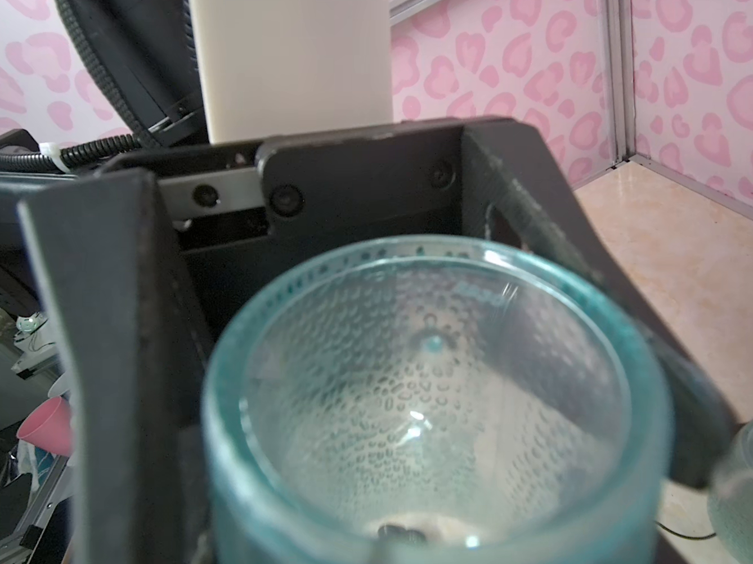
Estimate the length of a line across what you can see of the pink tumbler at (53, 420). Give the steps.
Actual size ≈ 9.2 cm
Edge pixels: (42, 448), (63, 399)
Apparent size = √((63 − 42)² + (448 − 399)²) = 53 px
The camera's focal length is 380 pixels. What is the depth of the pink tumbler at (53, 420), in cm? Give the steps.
Depth = focal length × actual size ÷ apparent size = 380 × 9.2 ÷ 53 = 66.0 cm
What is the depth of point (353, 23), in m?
0.09
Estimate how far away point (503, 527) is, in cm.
8.2
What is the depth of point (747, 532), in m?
0.26
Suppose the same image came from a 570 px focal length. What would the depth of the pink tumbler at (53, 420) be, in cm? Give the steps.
Depth = focal length × actual size ÷ apparent size = 570 × 9.2 ÷ 53 = 98.9 cm
